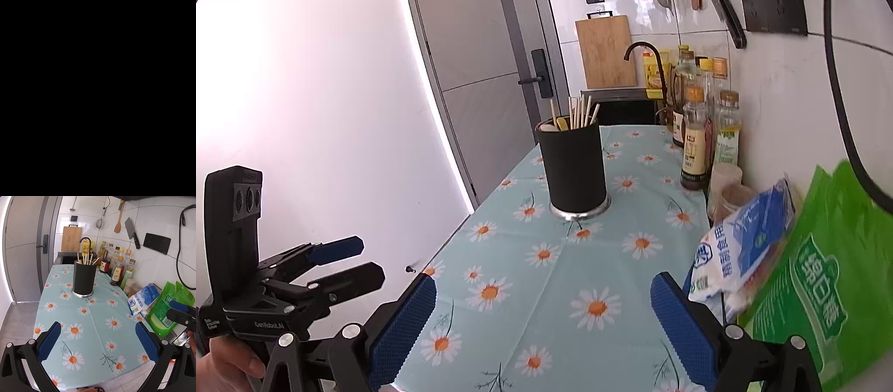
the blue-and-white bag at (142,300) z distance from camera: 42.1cm
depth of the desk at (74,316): 34.8cm
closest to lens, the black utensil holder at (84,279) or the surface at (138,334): The surface at (138,334)
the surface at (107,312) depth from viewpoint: 40.2cm
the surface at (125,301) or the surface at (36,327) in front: The surface at (36,327)
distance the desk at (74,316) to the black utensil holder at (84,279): 16.9cm
